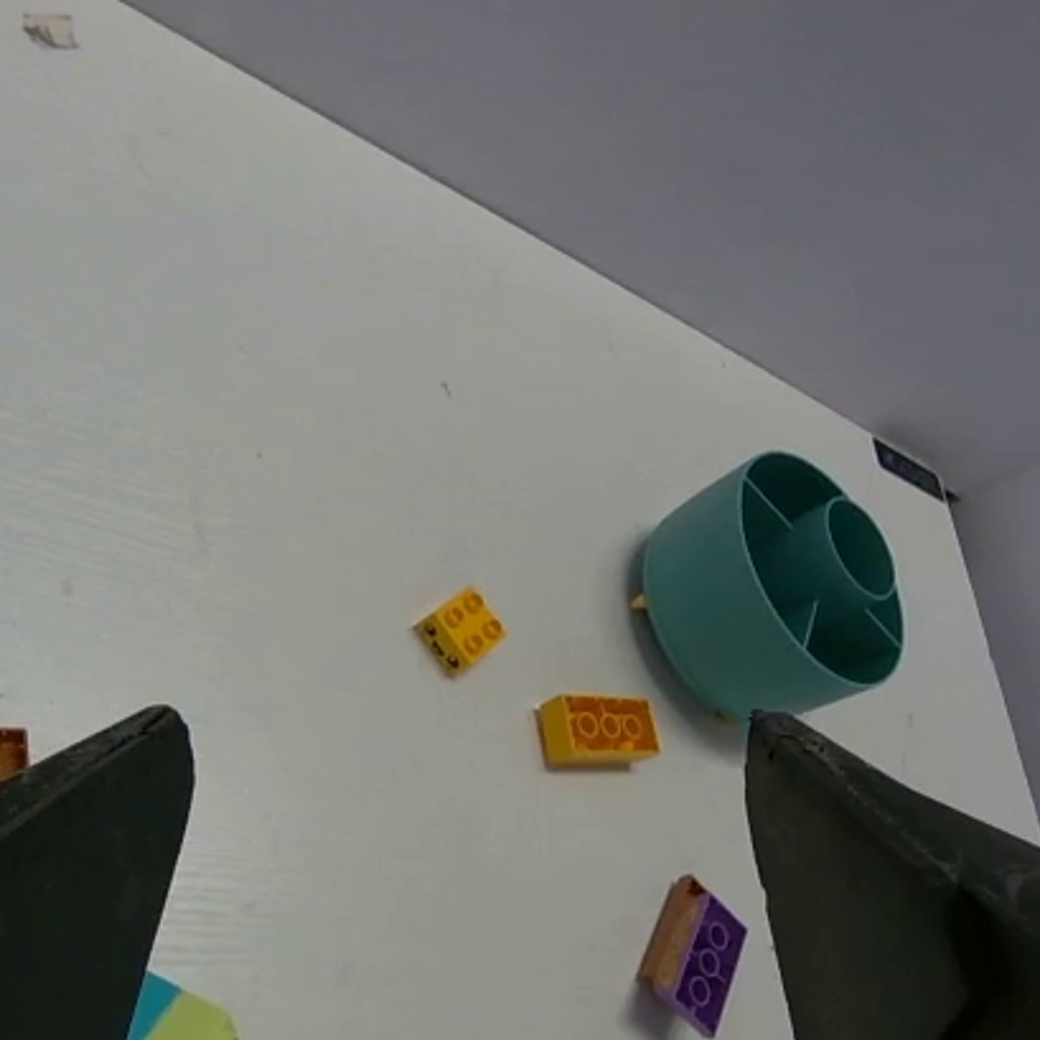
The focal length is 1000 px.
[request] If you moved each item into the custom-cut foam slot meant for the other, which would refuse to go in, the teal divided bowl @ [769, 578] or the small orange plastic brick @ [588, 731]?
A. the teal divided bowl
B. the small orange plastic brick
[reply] A
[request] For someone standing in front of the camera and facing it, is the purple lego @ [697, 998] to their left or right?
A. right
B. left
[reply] B
